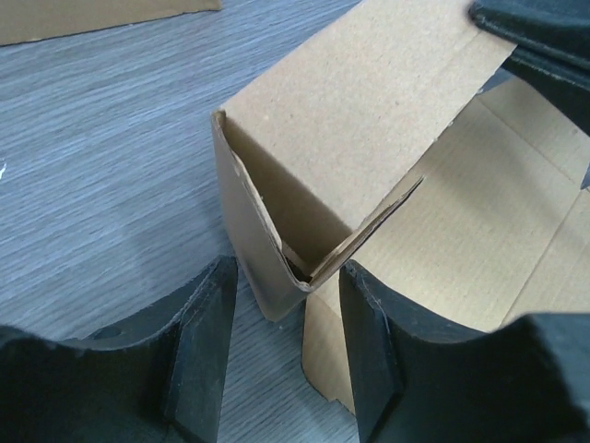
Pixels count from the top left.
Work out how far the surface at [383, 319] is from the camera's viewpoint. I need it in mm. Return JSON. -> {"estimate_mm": 85}
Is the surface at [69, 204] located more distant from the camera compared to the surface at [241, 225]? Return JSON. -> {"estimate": true}
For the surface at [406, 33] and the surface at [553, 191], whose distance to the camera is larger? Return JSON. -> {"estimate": "surface at [553, 191]"}
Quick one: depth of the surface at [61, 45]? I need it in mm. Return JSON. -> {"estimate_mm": 189}
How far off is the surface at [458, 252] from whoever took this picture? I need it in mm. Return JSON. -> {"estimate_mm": 198}
